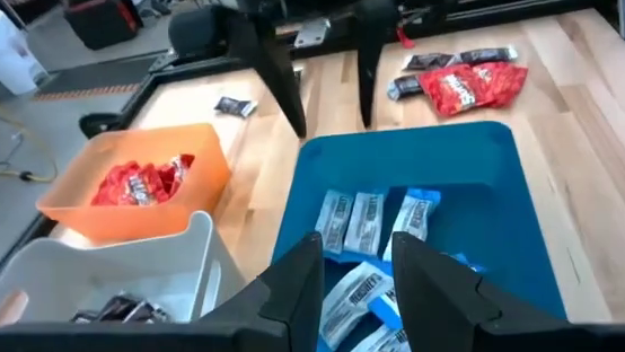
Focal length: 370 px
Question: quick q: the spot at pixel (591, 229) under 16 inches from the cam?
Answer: yes

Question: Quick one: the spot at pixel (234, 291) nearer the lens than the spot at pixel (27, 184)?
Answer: yes

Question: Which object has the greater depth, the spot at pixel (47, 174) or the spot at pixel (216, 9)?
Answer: the spot at pixel (47, 174)

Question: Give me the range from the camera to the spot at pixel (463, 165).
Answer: about 13.4 inches

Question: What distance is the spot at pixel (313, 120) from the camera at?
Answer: about 19.6 inches

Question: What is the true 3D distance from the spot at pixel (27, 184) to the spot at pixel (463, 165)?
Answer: about 109.6 inches

